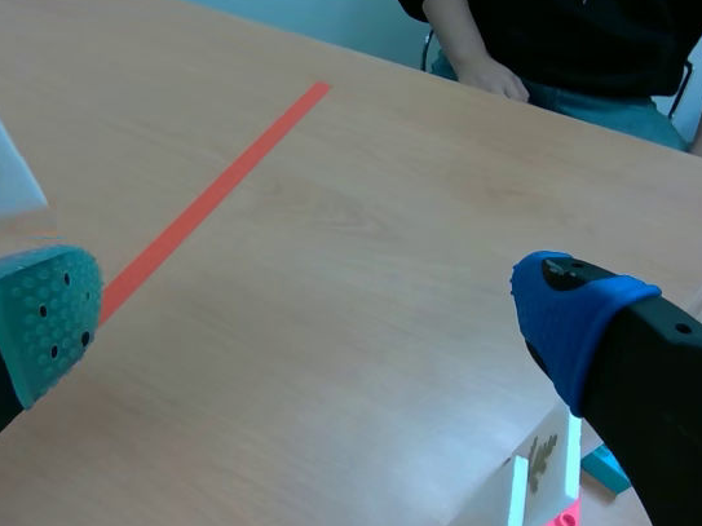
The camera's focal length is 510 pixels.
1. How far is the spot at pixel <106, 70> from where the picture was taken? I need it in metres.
about 0.559 m
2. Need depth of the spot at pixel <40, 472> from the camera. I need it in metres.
about 0.287 m
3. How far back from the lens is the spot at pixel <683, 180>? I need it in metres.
about 0.517 m
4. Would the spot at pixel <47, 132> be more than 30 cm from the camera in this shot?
yep
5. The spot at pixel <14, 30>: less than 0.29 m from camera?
nope
